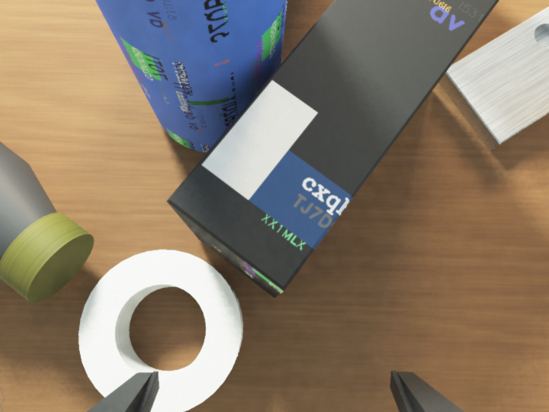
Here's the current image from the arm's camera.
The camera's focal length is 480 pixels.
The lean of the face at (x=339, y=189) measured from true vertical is 90 degrees.
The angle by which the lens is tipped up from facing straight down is 12 degrees.
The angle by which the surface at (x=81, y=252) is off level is 90 degrees.
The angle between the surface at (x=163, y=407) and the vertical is 90 degrees.
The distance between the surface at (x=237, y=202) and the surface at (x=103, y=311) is 7.7 cm.
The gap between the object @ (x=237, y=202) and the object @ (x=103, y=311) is 0.5 cm.
